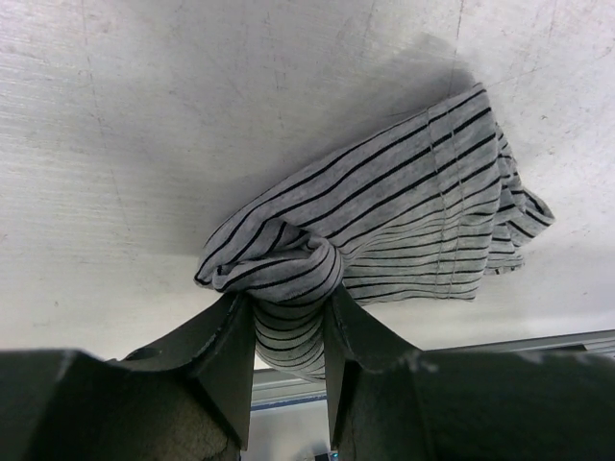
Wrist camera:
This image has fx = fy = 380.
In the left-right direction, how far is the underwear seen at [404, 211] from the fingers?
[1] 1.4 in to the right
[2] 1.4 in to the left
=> [1]
